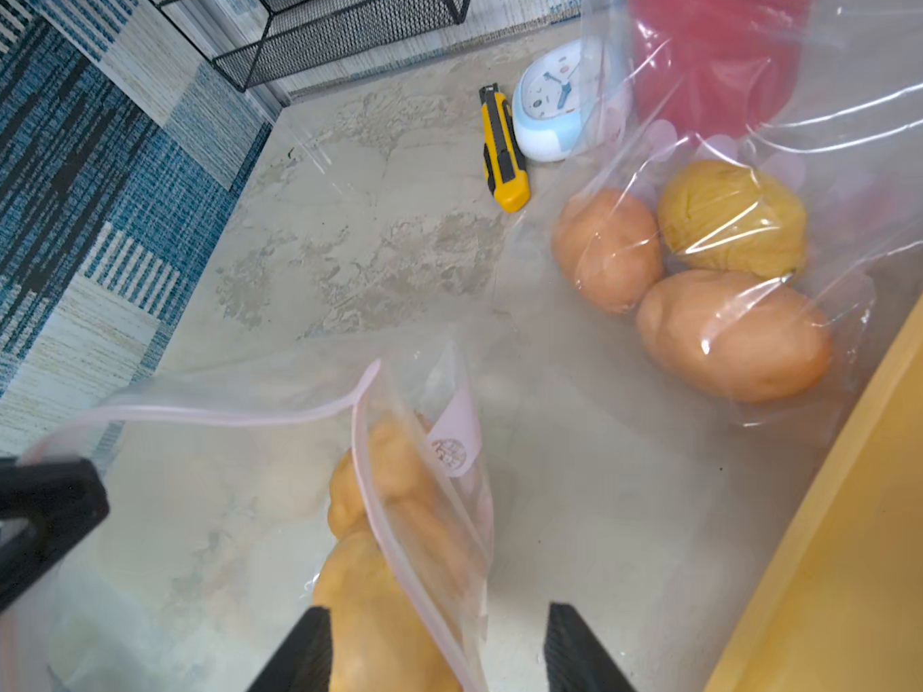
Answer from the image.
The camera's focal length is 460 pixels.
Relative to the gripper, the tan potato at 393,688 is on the left.
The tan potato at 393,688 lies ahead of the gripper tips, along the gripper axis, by 1 inch.
